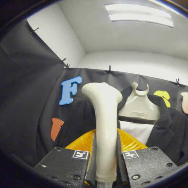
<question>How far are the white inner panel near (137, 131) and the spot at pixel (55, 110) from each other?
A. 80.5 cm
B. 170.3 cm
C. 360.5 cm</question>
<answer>A. 80.5 cm</answer>
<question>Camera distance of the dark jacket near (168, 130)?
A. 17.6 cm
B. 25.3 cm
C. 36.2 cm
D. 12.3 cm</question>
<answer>D. 12.3 cm</answer>
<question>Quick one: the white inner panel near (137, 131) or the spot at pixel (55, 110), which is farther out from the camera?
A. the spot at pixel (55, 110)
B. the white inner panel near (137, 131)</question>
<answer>A. the spot at pixel (55, 110)</answer>
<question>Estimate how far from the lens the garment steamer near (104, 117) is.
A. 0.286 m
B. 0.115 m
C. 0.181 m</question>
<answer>B. 0.115 m</answer>
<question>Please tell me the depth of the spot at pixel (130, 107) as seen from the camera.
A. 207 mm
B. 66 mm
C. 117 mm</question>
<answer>A. 207 mm</answer>
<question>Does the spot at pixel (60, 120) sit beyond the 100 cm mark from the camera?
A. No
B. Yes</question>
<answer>A. No</answer>
